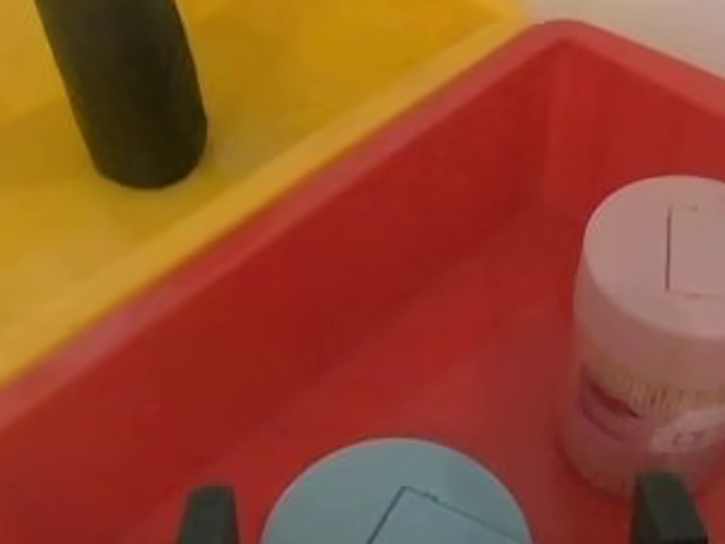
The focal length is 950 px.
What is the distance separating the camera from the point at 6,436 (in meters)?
0.24

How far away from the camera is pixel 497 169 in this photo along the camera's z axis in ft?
1.14

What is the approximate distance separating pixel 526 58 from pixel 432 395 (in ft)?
0.40

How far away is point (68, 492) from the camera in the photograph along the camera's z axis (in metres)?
0.27

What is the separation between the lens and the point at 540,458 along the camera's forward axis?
310 mm

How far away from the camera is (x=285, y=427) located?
12.84 inches

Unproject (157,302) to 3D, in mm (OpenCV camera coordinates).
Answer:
(-57, 9, 268)

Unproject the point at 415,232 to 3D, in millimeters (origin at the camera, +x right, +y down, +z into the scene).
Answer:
(19, -14, 331)

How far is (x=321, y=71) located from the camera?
0.43 metres

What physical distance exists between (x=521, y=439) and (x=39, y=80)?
264 mm

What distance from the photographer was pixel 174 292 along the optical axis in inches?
10.60

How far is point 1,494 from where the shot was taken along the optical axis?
0.826 feet

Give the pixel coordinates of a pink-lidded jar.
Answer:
(680, 330)

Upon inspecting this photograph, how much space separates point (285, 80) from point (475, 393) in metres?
0.19
